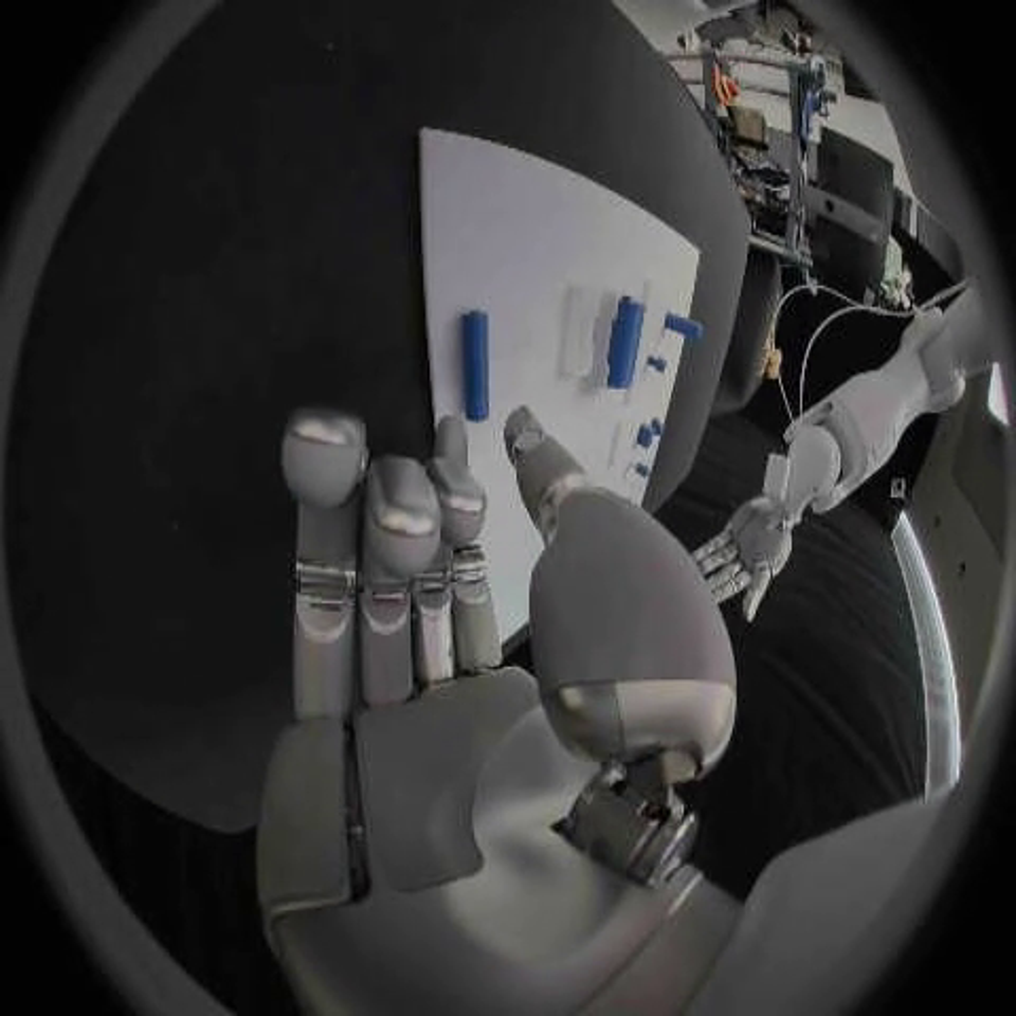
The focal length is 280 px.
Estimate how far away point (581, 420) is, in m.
0.25
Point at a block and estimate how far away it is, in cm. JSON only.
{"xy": [625, 341], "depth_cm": 19.7}
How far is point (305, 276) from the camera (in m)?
0.09
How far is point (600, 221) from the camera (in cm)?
16.0
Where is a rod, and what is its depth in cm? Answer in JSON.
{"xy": [475, 367], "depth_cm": 14.5}
